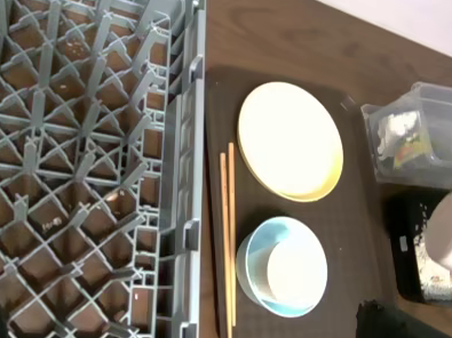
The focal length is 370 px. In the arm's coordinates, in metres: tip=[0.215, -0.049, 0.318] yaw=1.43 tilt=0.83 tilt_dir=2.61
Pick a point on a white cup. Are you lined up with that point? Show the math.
White cup: pixel (296, 267)
Where the gripper would land if lowered vertically: (53, 306)
Error right in the image ~ 0.244 m
Error up in the image ~ 0.042 m
Image right, in the arm's axes = (cos(yaw), sin(yaw)) = (cos(1.43), sin(1.43)) = (0.140, 0.990)
Image up, in the arm's axes = (-sin(yaw), cos(yaw)) = (-0.990, 0.140)
Move = error right * image right + error up * image up = 0.244 * (0.140, 0.990) + 0.042 * (-0.990, 0.140) = (-0.007, 0.247) m
New position = tip + move = (0.215, -0.049) + (-0.007, 0.247) = (0.208, 0.198) m
Length of the move = sqrt((-0.007)**2 + 0.247**2) = 0.247 m
Lined up (within 0.02 m)? 0.247 >= 0.02, so no
